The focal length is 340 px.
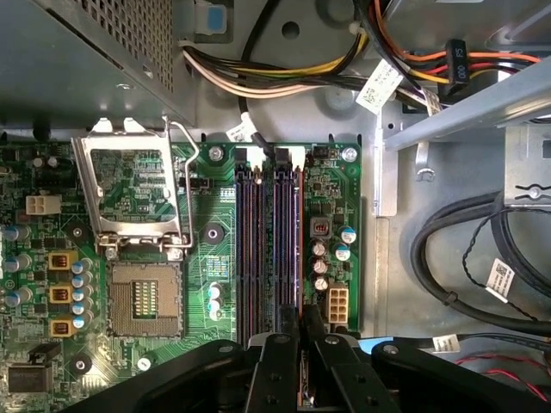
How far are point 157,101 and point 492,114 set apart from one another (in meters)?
0.12

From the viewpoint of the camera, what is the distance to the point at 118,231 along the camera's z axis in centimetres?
18.1

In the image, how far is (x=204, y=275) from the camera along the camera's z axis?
0.616 ft

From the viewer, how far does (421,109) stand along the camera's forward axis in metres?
0.18

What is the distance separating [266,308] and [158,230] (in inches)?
2.77

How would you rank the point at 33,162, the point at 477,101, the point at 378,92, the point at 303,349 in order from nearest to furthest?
the point at 477,101 < the point at 303,349 < the point at 378,92 < the point at 33,162

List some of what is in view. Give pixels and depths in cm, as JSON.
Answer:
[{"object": "processor socket", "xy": [147, 297], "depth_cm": 18.7}, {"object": "ram", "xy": [299, 242], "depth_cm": 17.1}]

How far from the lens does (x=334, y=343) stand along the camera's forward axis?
118 millimetres

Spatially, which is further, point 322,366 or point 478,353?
point 478,353

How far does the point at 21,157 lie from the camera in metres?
0.18

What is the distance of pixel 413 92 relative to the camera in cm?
17.1

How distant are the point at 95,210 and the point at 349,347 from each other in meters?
0.14

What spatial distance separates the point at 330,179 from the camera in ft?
0.61

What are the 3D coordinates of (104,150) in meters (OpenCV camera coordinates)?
(-0.092, -0.032, 0.181)

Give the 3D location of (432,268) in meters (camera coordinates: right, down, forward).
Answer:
(0.094, 0.035, 0.203)

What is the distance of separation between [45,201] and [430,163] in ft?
0.70

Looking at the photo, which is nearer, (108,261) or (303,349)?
(303,349)

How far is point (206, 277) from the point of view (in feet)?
0.62
